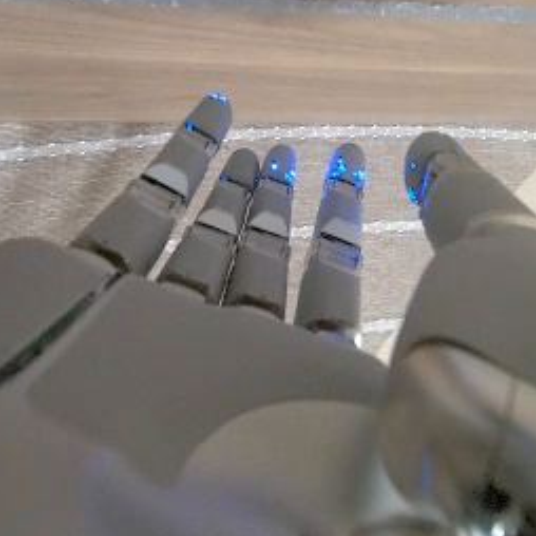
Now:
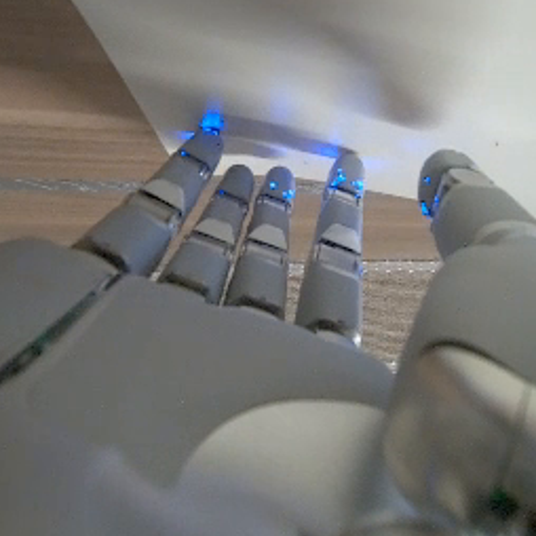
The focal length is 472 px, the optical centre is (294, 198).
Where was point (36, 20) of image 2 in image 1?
out of view
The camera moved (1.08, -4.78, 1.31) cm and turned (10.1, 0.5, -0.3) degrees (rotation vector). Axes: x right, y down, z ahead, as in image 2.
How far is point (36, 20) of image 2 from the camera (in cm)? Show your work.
In image 1: out of view, so can't triangulate
Depth ≈ 12.0 cm
